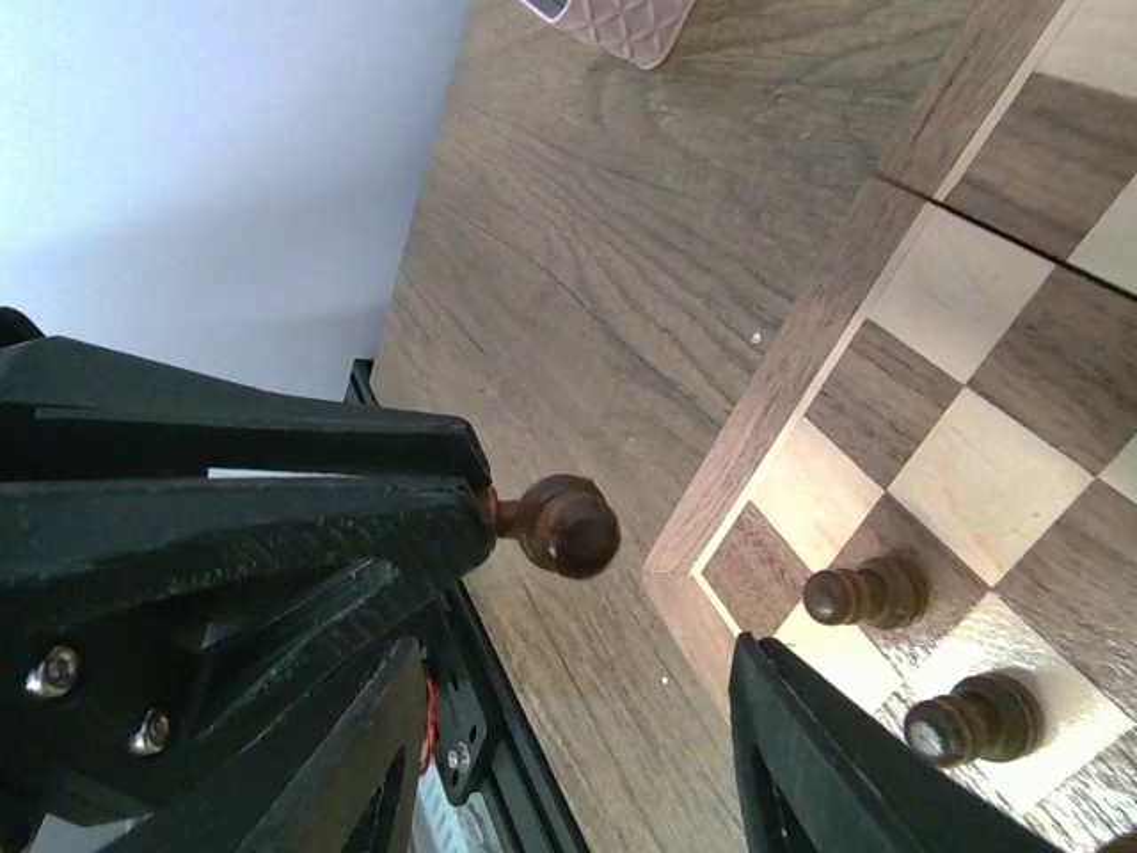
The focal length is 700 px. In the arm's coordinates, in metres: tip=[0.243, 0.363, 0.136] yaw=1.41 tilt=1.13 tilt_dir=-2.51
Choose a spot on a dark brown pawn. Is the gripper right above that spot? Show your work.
Dark brown pawn: pixel (988, 720)
Going straight down, the gripper lands at: (953, 649)
Gap right in the picture ≈ 0.012 m
Gap up in the picture ≈ -0.011 m
Picture right, in the arm's axes = (cos(yaw), sin(yaw)) = (cos(1.41), sin(1.41)) = (0.160, 0.987)
Picture up, in the arm's axes = (-sin(yaw), cos(yaw)) = (-0.987, 0.160)
Move = gap right * picture right + gap up * picture up = 0.012 * (0.160, 0.987) + (-0.011) * (-0.987, 0.160) = (0.013, 0.010) m
Goal = tip + move = (0.243, 0.363) + (0.013, 0.010) = (0.256, 0.373) m
Length of the move = sqrt(0.013^2 + 0.010^2) = 0.016 m
Lined up (within 0.02 m)? 0.016 < 0.02, so yes
